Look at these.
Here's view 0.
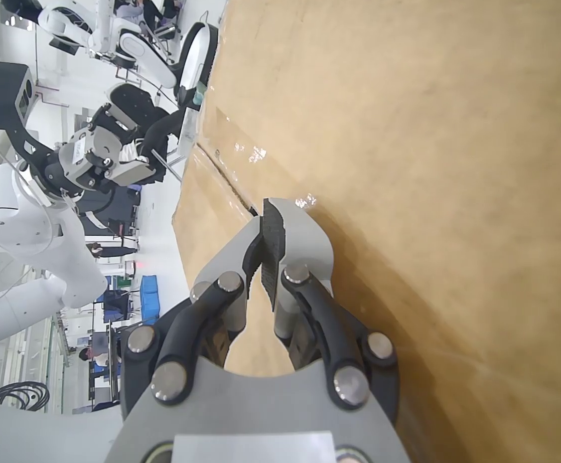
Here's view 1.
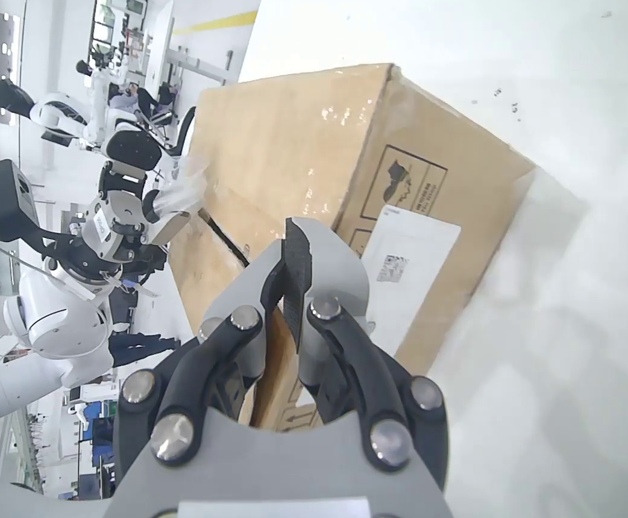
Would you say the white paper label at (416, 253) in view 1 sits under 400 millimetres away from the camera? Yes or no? Yes
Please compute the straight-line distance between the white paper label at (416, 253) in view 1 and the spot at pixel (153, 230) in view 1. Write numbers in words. Two hundred twenty-seven millimetres
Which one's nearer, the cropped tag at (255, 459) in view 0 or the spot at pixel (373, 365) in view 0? The cropped tag at (255, 459) in view 0
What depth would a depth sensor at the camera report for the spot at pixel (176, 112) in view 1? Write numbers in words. Three thousand five hundred twenty-six millimetres
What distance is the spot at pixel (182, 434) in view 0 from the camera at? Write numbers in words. Forty-nine millimetres
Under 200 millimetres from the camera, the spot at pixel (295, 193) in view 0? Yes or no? Yes
